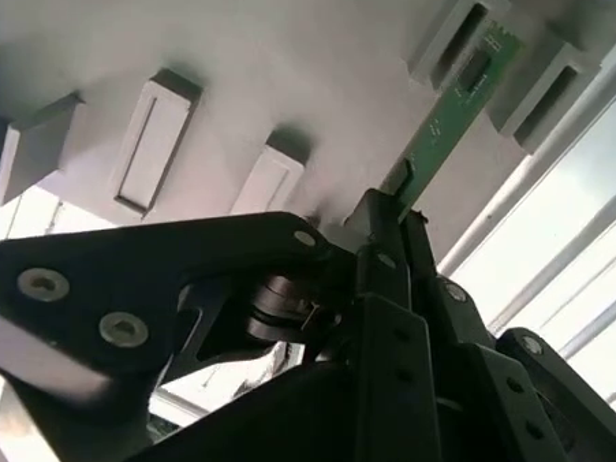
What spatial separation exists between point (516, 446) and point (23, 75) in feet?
0.717

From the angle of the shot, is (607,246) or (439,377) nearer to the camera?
(439,377)

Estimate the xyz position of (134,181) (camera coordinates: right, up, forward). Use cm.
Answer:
(-6.9, 2.0, 22.5)

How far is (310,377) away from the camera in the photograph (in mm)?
85

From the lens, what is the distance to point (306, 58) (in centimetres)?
20.0

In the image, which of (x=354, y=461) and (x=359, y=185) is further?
(x=359, y=185)

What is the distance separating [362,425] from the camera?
70 mm

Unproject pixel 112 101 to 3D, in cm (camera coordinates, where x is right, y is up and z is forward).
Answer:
(-7.5, 5.0, 21.7)

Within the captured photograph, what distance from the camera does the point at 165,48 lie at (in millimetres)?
205

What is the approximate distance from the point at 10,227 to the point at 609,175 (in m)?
0.269

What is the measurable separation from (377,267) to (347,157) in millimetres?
103

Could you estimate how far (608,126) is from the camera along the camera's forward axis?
0.204 m

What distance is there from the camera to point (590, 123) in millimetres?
204

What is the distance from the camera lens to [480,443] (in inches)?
3.30

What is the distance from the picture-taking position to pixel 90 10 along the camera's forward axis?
202mm

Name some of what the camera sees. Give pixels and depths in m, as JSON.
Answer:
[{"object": "grey tray", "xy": [298, 44], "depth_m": 0.198}]

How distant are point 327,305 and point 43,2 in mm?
163

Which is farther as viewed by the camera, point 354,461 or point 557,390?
point 557,390
